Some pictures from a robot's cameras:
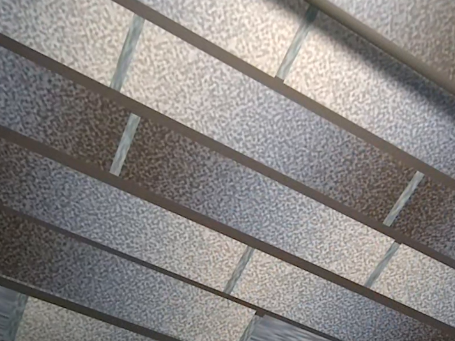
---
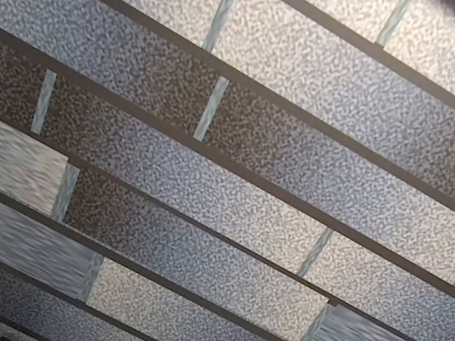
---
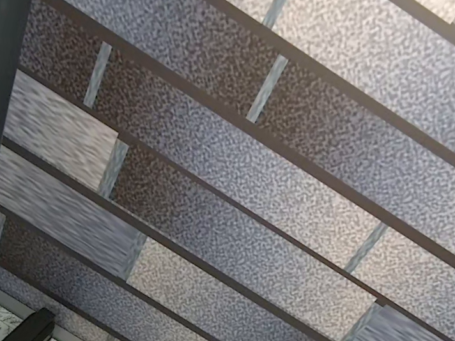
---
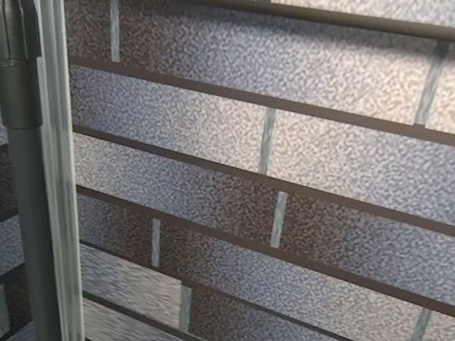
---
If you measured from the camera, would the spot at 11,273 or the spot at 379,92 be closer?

the spot at 379,92

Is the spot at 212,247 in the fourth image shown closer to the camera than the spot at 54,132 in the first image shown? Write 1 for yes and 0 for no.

0

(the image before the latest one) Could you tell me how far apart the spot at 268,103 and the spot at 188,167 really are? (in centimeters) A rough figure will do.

about 12 centimeters

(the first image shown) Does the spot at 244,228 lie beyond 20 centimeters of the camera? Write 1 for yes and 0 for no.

1

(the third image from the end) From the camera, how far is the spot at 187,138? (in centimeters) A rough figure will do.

about 50 centimeters

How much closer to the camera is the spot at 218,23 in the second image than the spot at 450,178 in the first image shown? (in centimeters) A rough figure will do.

7 centimeters

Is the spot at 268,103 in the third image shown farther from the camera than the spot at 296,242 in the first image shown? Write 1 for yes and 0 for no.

0

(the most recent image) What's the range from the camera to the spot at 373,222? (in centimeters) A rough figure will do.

about 47 centimeters

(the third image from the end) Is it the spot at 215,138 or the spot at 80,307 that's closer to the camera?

the spot at 215,138

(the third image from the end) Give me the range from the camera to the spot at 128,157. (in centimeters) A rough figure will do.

about 51 centimeters

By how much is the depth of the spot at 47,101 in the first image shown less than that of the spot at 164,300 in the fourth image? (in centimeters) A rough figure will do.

17 centimeters

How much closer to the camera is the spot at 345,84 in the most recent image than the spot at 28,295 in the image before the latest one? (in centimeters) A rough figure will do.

18 centimeters

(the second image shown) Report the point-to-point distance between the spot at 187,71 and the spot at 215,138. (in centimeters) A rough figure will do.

about 7 centimeters

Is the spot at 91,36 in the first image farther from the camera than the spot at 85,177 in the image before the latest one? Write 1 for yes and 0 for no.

0

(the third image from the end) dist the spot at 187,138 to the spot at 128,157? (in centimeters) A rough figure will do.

about 7 centimeters

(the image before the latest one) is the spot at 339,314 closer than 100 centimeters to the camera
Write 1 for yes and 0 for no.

1

